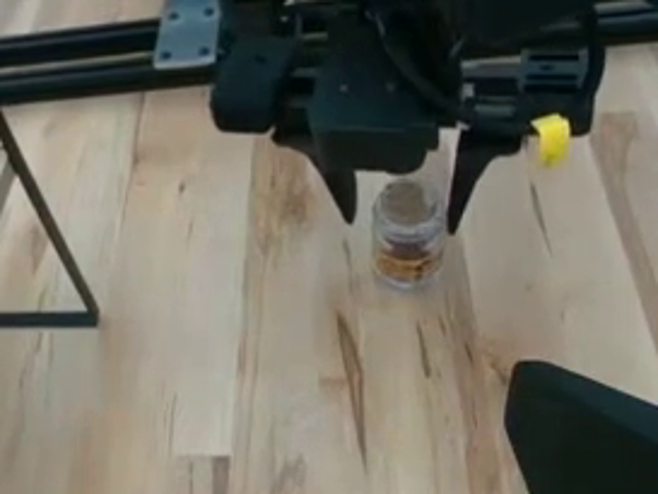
**Question:** Pick the nearer of the point at (247, 492) and the point at (647, 242). Return JSON.
**Answer:** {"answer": "point at (247, 492)"}

**Question:** Pick the nearer of the point at (107, 104) and the point at (203, 377). Return JSON.
**Answer:** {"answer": "point at (203, 377)"}

**Question:** Pick the nearer of the point at (548, 468) and the point at (476, 232). Return JSON.
**Answer:** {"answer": "point at (548, 468)"}

**Question:** Please report the distance between the lens and the point at (8, 44). Answer in centimeters. Return JSON.
**Answer:** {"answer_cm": 65.9}

